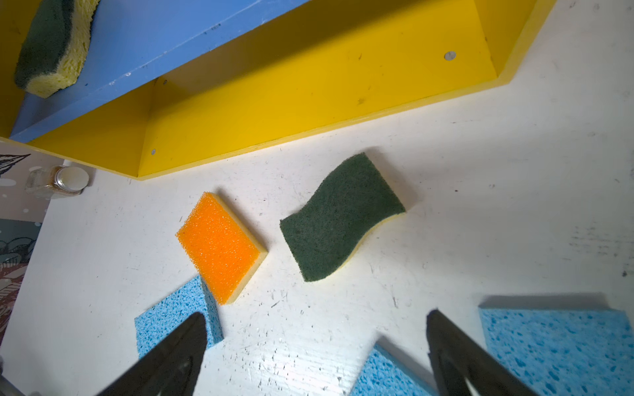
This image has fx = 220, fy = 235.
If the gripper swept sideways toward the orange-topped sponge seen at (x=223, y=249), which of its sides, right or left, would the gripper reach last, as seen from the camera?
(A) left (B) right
A

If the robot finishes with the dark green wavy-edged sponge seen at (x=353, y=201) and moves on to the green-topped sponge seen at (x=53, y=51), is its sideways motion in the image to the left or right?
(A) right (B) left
B

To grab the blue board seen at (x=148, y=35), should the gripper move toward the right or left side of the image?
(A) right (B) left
B

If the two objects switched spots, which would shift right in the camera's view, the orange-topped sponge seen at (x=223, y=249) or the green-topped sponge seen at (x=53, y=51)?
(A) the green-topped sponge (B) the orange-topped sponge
A

